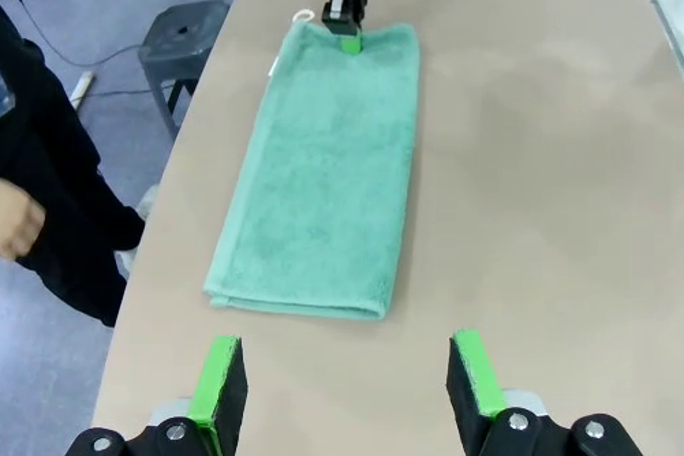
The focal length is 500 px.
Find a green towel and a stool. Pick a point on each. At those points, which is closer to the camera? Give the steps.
Green towel: at (313, 227), depth ≈ 45.4 cm
Stool: at (179, 41), depth ≈ 134.5 cm
Comparison: 45.4 < 134.5
Answer: green towel
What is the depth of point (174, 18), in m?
1.411
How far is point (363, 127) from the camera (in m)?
0.501
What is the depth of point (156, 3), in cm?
219.4
